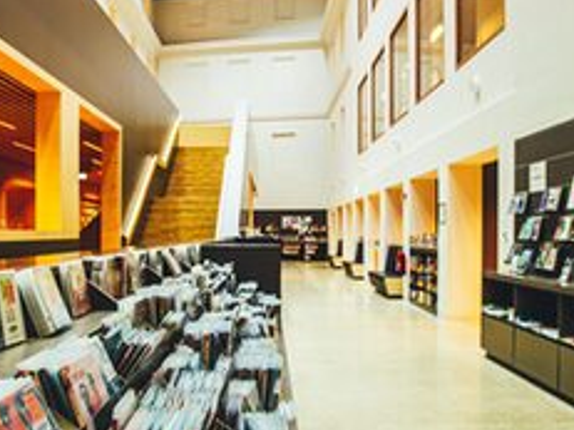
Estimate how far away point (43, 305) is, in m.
1.623
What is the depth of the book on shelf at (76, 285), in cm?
195.8
